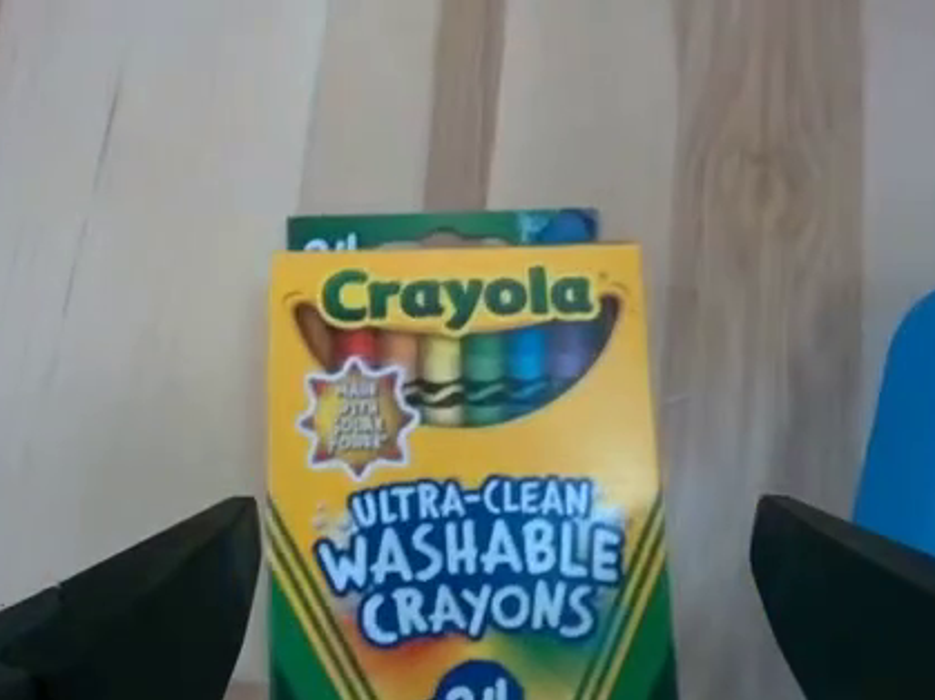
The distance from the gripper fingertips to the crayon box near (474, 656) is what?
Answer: 0.8 in.
